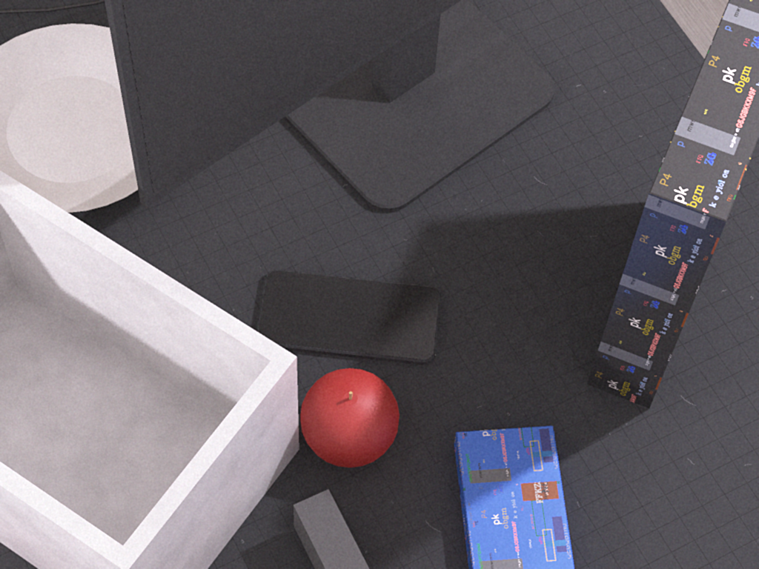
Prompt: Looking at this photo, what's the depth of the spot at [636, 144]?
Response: roughly 5.0 feet

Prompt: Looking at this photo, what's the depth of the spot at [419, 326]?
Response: roughly 4.7 feet

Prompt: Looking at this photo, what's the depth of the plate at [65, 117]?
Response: roughly 5.0 feet

